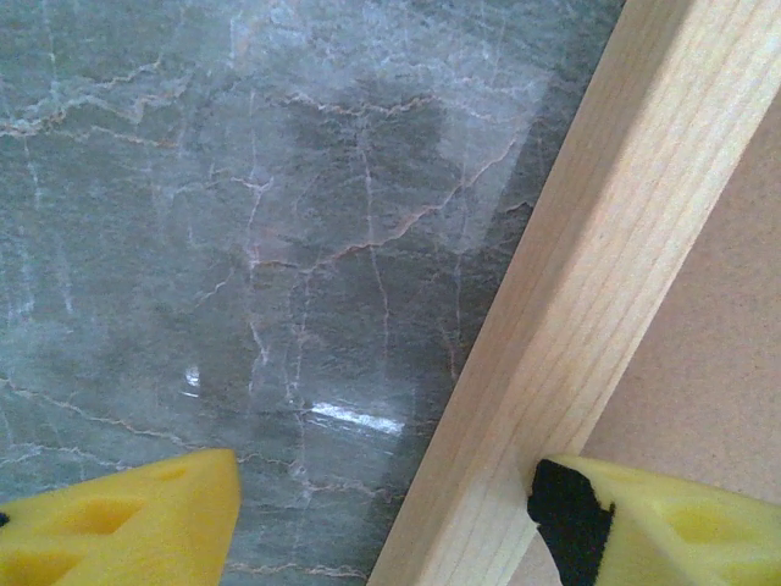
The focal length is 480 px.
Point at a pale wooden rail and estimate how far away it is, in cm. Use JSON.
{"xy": [681, 90], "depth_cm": 7.1}
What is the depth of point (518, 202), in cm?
9.9
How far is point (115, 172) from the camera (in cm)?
9.4
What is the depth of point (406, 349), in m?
0.108
